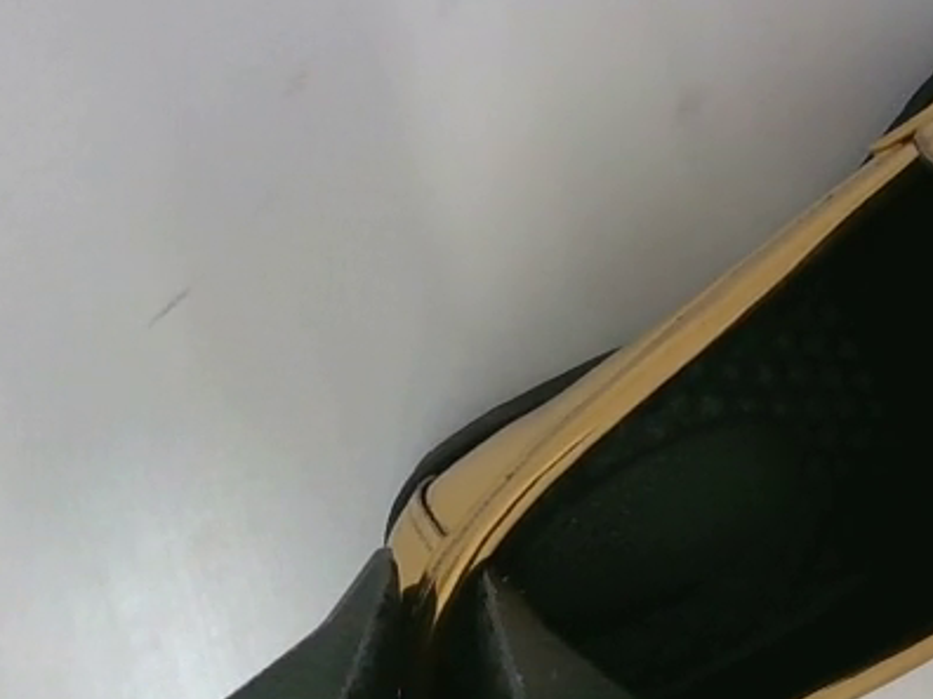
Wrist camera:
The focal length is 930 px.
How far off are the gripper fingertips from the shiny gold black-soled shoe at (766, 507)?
My estimate: 0.093 metres.

